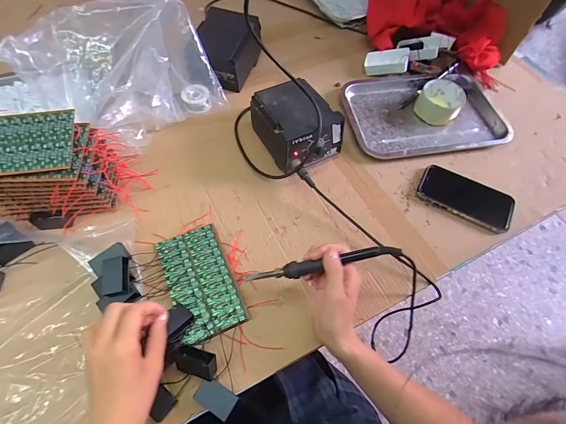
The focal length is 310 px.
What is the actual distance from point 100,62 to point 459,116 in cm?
67.6

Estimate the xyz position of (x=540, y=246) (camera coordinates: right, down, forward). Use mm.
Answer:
(1117, 149, 1355)

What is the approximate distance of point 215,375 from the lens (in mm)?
397

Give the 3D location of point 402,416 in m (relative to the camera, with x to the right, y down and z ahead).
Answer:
(0.147, 0.251, 0.384)

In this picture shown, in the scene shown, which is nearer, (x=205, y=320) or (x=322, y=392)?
(x=205, y=320)

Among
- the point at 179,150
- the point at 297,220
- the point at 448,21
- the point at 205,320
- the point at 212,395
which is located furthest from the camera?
the point at 448,21

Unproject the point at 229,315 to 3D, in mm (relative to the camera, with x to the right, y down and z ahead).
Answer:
(-74, 141, 428)

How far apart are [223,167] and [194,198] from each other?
0.077 m

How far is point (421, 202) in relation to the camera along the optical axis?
0.535m

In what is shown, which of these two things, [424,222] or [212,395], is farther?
[424,222]

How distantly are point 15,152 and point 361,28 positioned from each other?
0.761 meters

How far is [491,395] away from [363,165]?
103.0cm

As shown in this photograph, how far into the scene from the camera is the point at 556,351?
1145 millimetres

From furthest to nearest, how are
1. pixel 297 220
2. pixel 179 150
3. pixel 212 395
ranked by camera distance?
1. pixel 179 150
2. pixel 297 220
3. pixel 212 395

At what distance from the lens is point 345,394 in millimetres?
566

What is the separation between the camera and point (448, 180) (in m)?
0.648

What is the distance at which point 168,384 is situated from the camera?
39.6 centimetres

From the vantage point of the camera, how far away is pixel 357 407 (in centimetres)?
54.1

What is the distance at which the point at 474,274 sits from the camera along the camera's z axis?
48.92 inches

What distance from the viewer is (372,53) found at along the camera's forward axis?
2.344ft

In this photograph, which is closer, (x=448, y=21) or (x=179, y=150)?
(x=179, y=150)

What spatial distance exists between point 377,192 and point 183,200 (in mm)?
338

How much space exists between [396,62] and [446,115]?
0.565 feet
